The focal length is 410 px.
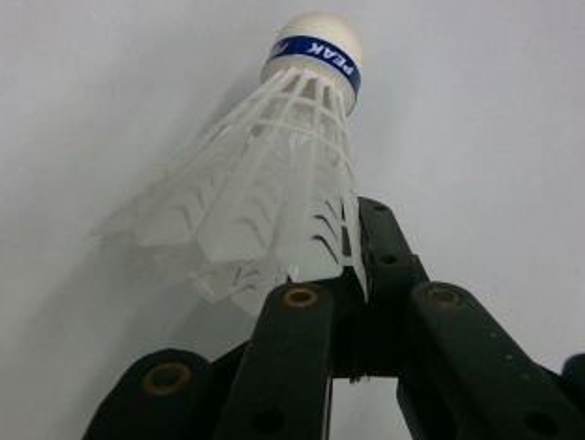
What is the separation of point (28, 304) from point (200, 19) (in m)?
0.115

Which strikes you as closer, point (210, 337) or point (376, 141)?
point (210, 337)

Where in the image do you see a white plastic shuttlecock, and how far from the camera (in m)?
(279, 191), 0.094 m

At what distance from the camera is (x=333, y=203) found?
0.094 metres

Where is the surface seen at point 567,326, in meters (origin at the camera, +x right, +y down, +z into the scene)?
(0.100, 0.039, 0.142)

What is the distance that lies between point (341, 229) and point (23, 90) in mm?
124

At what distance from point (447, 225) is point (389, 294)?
7.7 cm

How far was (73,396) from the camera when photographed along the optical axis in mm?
129

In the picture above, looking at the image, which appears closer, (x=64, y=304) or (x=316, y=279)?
(x=316, y=279)

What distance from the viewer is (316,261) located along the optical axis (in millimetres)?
90

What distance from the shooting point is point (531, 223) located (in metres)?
0.148

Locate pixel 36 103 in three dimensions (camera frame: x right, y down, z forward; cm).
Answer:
(-8.8, -4.0, 14.2)

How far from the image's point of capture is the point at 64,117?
14.2cm

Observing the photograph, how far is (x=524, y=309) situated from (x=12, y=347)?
0.172 meters

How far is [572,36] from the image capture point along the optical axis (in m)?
0.162

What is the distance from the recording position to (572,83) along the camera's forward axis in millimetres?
158

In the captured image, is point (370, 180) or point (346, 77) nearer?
point (346, 77)

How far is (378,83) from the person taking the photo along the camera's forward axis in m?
0.153
